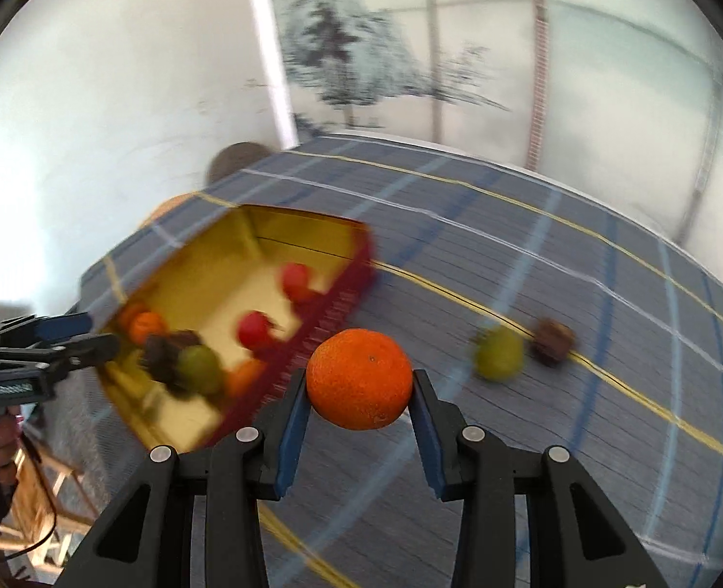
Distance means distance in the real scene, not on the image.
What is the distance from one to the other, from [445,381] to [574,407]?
0.101m

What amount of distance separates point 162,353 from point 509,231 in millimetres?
366

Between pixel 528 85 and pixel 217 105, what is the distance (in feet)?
4.998

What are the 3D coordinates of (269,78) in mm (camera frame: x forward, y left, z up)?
(1387, 550, 1303)

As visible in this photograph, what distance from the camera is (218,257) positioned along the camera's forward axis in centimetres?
30.9

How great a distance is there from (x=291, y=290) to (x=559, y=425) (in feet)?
0.760

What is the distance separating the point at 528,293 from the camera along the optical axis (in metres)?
0.242

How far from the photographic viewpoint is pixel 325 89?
1.257 metres

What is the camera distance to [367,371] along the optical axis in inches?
3.88

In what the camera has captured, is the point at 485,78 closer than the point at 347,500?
No

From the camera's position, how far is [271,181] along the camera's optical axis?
47.7 centimetres

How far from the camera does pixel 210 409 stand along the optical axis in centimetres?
19.1

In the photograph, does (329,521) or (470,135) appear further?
(470,135)

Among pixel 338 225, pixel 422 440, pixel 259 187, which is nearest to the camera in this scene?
pixel 422 440

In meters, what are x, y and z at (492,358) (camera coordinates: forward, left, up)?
(0.175, -0.084, -0.041)

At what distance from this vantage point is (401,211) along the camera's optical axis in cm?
35.5

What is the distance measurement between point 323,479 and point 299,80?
1.769m

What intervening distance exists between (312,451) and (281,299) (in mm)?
142

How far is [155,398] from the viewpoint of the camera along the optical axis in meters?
0.198

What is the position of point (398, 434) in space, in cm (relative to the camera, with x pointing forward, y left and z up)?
(17.1, -2.3, -8.7)

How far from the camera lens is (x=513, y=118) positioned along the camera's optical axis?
0.677 m

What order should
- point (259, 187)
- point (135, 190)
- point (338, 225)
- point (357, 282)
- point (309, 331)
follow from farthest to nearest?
point (135, 190) → point (259, 187) → point (338, 225) → point (357, 282) → point (309, 331)
